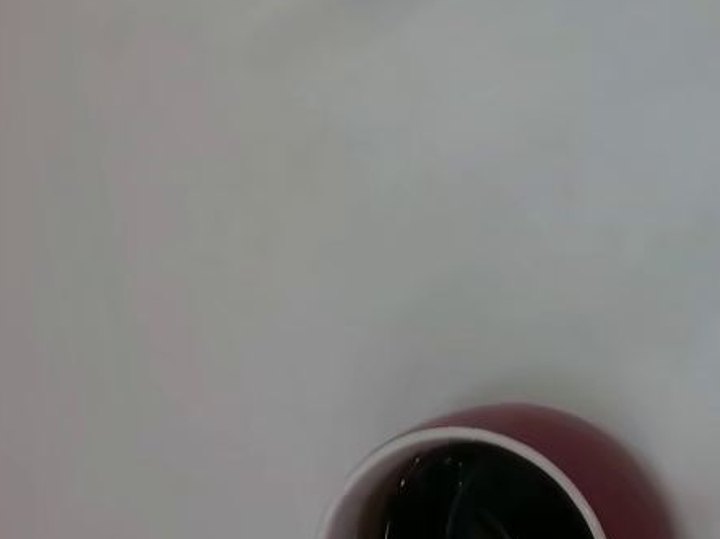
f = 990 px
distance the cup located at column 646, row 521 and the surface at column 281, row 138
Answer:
7.0 inches
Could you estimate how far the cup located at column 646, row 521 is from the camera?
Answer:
11.2 inches
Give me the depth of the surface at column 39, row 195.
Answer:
16.1 inches
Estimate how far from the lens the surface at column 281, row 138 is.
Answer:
14.1 inches
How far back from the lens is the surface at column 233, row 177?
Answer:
14.5 inches
